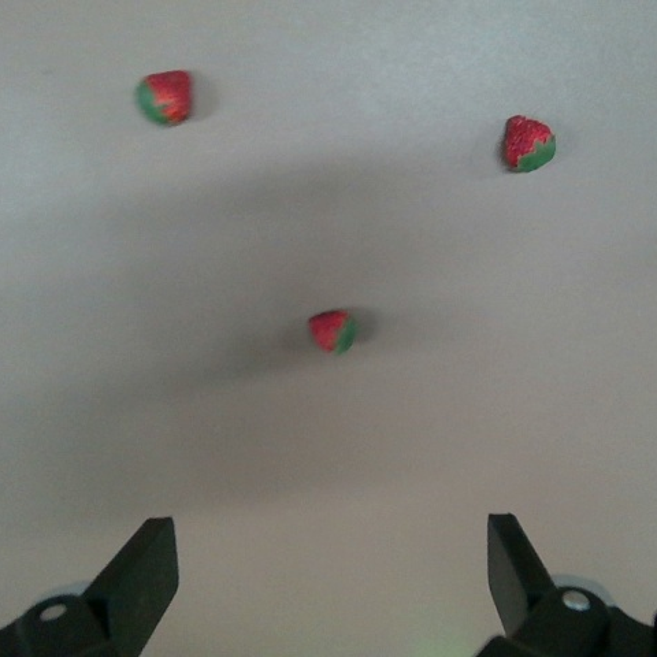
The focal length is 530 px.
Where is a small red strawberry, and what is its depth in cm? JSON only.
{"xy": [530, 140], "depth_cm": 33.2}
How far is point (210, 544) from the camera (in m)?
0.49
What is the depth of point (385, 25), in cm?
33.1
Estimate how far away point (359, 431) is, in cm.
44.3
